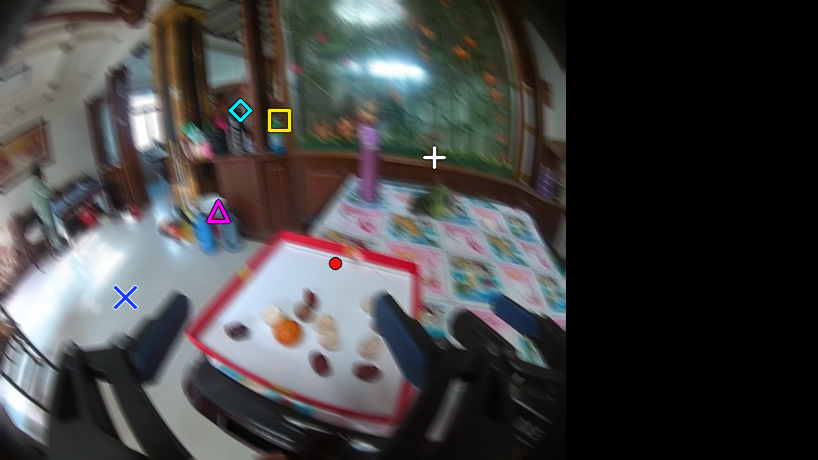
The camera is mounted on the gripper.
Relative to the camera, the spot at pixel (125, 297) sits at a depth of 4.4 ft.
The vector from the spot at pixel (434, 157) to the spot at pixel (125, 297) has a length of 8.0 ft.
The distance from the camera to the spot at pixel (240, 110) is 5.4 ft.
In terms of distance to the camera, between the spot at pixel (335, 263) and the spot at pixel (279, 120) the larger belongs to the spot at pixel (279, 120).
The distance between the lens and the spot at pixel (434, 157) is 3.6 ft.
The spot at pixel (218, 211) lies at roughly 5.7 ft from the camera.
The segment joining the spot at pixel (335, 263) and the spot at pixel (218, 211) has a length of 5.0 ft.
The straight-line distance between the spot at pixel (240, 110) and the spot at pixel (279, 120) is 1.5 ft.
